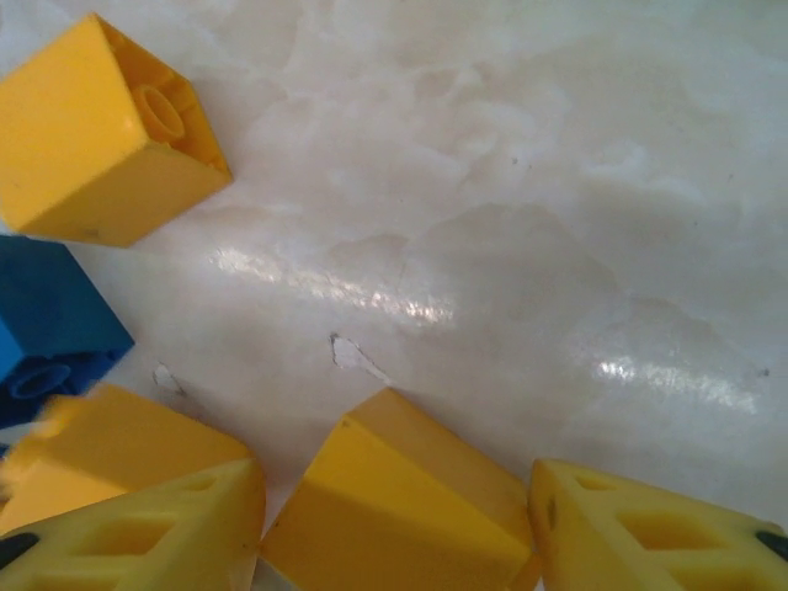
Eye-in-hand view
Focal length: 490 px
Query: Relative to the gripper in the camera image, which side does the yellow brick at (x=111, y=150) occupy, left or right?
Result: left
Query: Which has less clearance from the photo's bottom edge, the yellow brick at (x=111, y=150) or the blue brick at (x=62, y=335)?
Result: the blue brick
